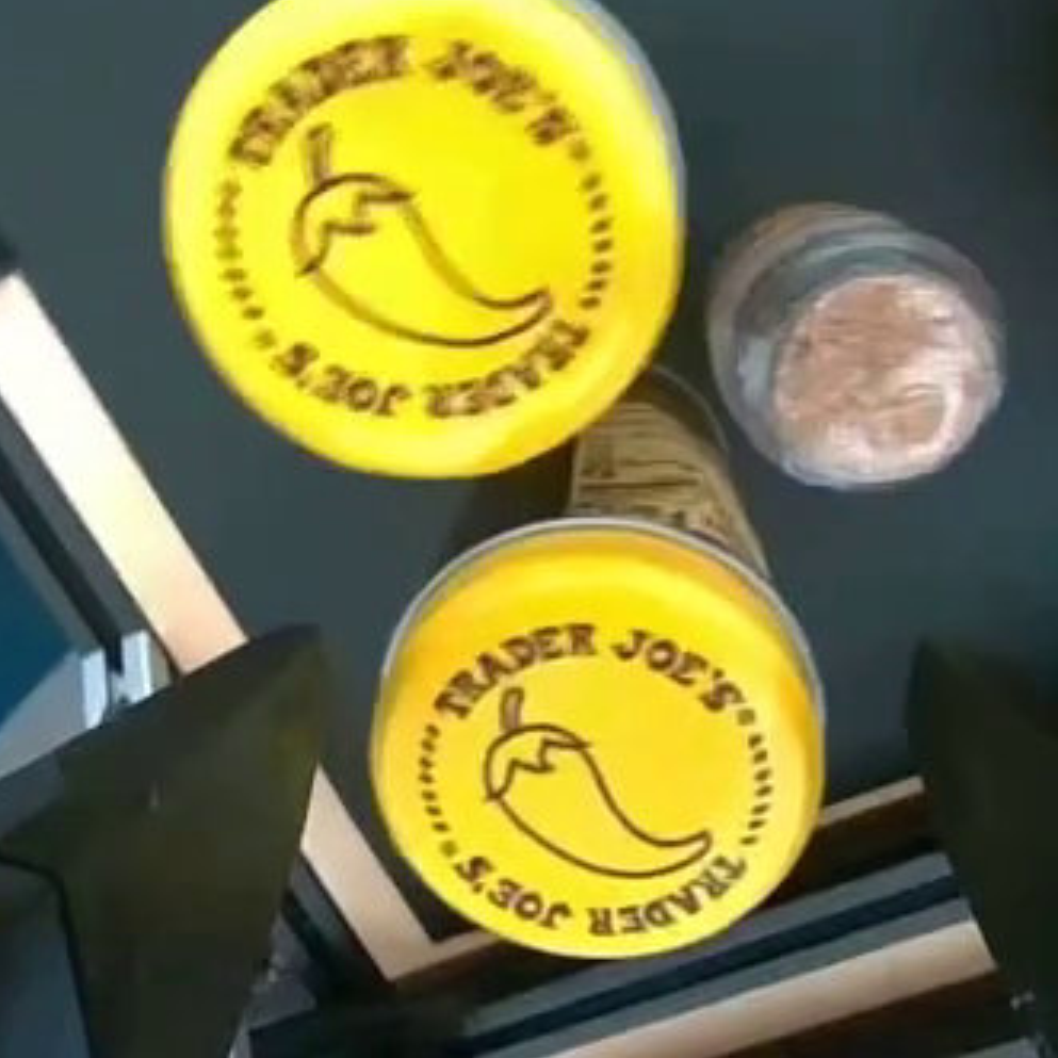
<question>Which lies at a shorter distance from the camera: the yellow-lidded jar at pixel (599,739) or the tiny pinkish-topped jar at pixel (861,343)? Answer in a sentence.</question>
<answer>Between the tiny pinkish-topped jar at pixel (861,343) and the yellow-lidded jar at pixel (599,739), the nearer to the camera turns out to be the yellow-lidded jar.</answer>
